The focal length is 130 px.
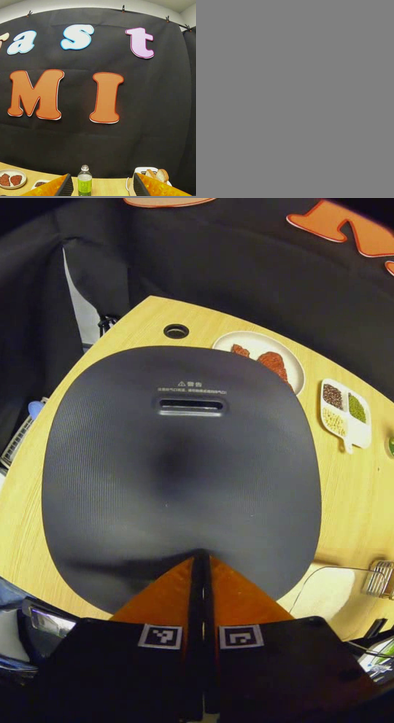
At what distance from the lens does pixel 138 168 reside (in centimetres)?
49.7

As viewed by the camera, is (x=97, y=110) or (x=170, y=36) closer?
(x=97, y=110)

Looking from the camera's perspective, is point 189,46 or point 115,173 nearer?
point 115,173

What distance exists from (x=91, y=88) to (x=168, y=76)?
0.50m

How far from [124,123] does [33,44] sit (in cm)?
80.8

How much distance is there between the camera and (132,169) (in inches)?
26.66

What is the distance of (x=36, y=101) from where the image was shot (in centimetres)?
69.7

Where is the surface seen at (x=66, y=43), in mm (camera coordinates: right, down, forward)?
(-194, -393, 734)

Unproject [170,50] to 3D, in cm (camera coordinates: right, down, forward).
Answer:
(50.8, -41.0, 77.7)

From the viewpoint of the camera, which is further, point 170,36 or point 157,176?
point 170,36

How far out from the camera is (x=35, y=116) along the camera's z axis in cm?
69.5

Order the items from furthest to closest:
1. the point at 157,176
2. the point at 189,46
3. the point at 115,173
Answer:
1. the point at 189,46
2. the point at 115,173
3. the point at 157,176

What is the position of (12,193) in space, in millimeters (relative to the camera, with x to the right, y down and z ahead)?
(-434, 491, 351)

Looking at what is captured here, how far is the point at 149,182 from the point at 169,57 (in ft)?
2.96

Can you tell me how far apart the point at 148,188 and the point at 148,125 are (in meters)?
0.68

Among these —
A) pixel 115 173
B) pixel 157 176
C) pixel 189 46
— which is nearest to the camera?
pixel 157 176

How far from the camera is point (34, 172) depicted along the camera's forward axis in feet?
2.02

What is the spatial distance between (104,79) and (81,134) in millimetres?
368

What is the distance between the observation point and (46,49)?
28.48 inches

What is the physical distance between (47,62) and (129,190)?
91.5 cm

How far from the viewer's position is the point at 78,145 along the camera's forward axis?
0.69 metres

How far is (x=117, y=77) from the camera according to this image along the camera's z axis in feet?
2.38

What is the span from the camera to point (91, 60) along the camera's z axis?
0.73 metres
